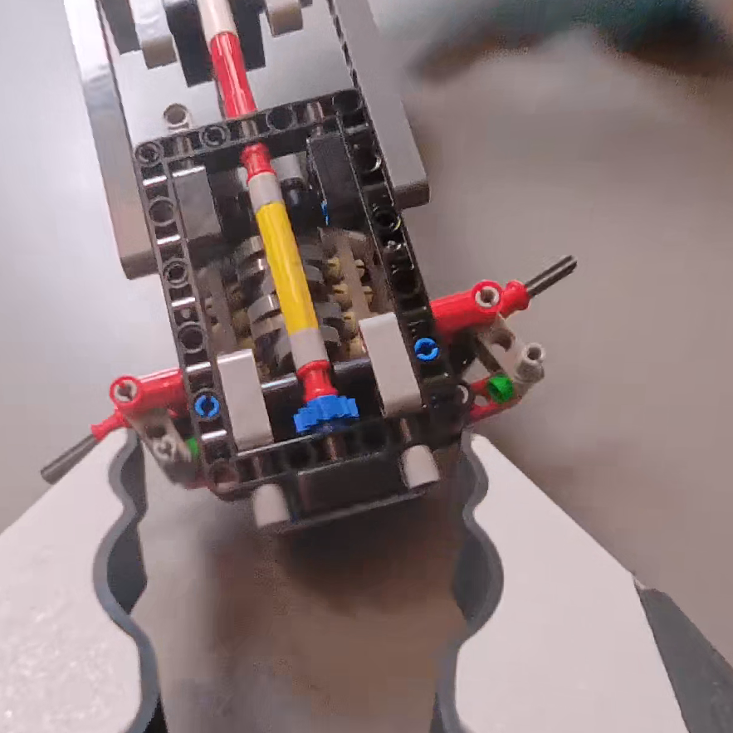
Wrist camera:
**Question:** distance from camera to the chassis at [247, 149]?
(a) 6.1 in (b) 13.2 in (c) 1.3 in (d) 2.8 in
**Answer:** a

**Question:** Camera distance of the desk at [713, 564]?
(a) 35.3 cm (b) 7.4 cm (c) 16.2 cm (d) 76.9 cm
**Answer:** c

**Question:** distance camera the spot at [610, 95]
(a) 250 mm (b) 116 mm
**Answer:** a

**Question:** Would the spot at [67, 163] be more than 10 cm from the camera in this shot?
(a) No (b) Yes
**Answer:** b

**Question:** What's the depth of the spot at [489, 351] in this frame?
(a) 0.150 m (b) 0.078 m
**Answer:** a

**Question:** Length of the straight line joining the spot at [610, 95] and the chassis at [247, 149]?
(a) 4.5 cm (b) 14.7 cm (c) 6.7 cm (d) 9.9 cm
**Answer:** b

